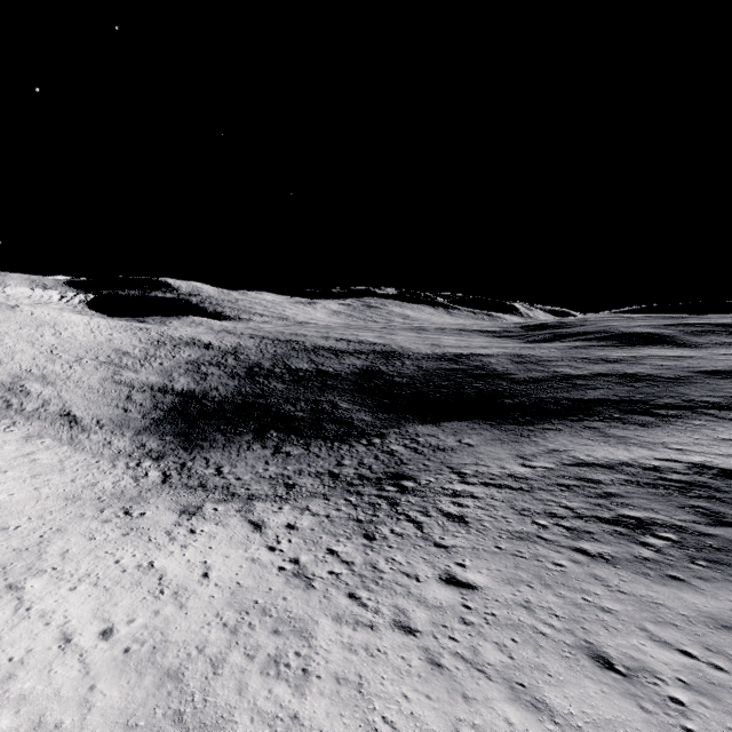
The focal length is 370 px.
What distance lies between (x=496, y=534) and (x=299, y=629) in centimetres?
982

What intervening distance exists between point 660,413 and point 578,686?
34.2 metres

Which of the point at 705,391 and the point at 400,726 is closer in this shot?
the point at 400,726

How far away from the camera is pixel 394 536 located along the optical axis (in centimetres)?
1750

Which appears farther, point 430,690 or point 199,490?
point 199,490

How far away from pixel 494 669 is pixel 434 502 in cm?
1261

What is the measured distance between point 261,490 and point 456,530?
15767 mm

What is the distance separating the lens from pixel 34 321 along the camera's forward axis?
68375mm

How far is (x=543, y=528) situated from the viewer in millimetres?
16750

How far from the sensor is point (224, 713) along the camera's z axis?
7.94 meters

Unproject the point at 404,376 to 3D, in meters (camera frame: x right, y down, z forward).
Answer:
(6.58, 1.87, 62.88)

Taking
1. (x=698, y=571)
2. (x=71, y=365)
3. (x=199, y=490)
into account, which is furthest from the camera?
(x=71, y=365)

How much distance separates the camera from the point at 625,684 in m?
8.34

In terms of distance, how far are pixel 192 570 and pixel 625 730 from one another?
14772 millimetres

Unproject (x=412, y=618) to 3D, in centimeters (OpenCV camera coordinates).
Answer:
(142, 775, 1124)

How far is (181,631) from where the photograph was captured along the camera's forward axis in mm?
10930

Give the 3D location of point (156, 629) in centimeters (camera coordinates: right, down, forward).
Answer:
(-633, 796, 1105)

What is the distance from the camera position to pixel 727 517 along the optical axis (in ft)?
52.9

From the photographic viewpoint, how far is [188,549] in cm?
1752

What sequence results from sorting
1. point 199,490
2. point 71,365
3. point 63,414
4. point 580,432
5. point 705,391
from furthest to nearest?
point 71,365
point 63,414
point 705,391
point 580,432
point 199,490

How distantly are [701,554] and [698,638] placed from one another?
215 inches

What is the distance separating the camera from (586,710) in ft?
25.4

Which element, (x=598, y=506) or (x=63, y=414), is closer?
(x=598, y=506)
